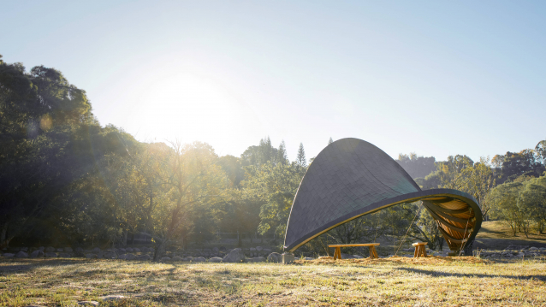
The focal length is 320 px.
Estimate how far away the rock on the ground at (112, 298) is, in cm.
467.2
